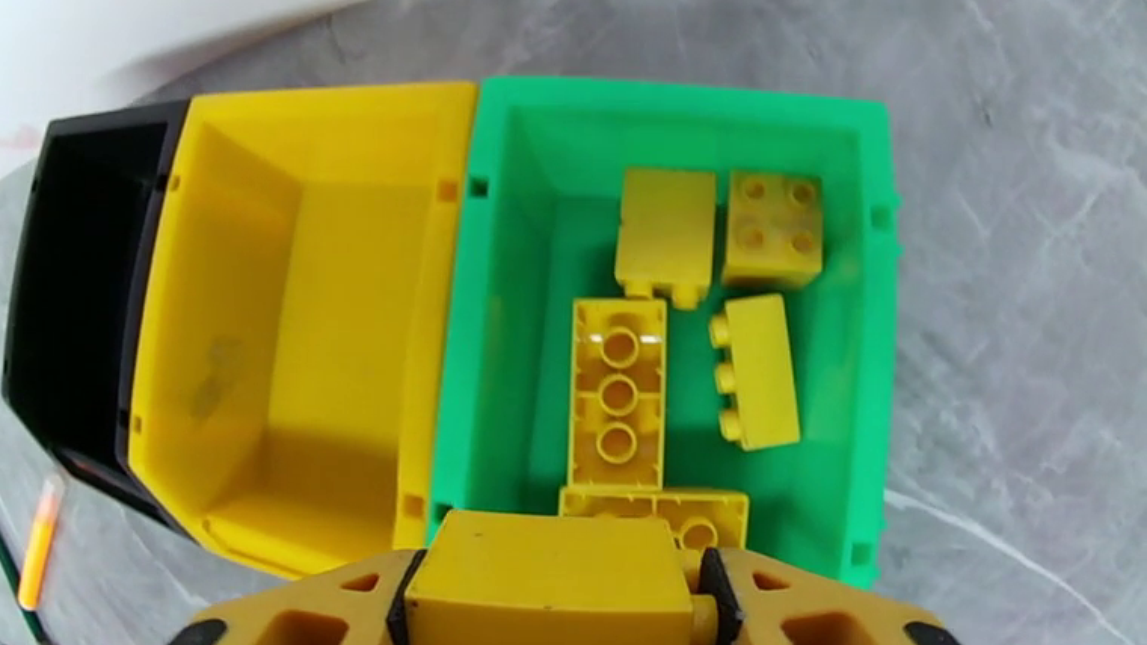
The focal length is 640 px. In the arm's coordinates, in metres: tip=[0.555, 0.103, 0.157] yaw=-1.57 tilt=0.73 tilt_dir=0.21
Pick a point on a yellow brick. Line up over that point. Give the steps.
Yellow brick: at (545, 580)
Going straight down, the gripper lands at: (575, 580)
Error right in the picture ≈ -0.001 m
Error up in the picture ≈ 0.004 m
Picture right, in the arm's axes = (cos(yaw), sin(yaw)) = (cos(-1.57), sin(-1.57)) = (0.001, -1.000)
Picture up, in the arm's axes = (-sin(yaw), cos(yaw)) = (1.000, 0.001)
Move = error right × picture right + error up × picture up = -0.001 × (0.001, -1.000) + 0.004 × (1.000, 0.001) = (0.004, 0.001) m
Target = tip + move = (0.555, 0.103) + (0.004, 0.001) = (0.559, 0.104) m
Length of the move = √(0.004² + 0.001²) = 0.004 m
Lined up before moving (within 0.02 m)? 0.004 < 0.02, so yes
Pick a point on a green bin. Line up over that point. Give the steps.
Green bin: at (519, 239)
Going straight down, the gripper lands at: (575, 580)
Error right in the picture ≈ -0.031 m
Error up in the picture ≈ 0.080 m
Picture right, in the arm's axes = (cos(yaw), sin(yaw)) = (cos(-1.57), sin(-1.57)) = (0.001, -1.000)
Picture up, in the arm's axes = (-sin(yaw), cos(yaw)) = (1.000, 0.001)
Move = error right × picture right + error up × picture up = -0.031 × (0.001, -1.000) + 0.080 × (1.000, 0.001) = (0.080, 0.031) m
Target = tip + move = (0.555, 0.103) + (0.080, 0.031) = (0.635, 0.134) m
Length of the move = √(0.080² + 0.031²) = 0.086 m
Lined up before moving (within 0.02 m)? 0.086 ≥ 0.02, so no
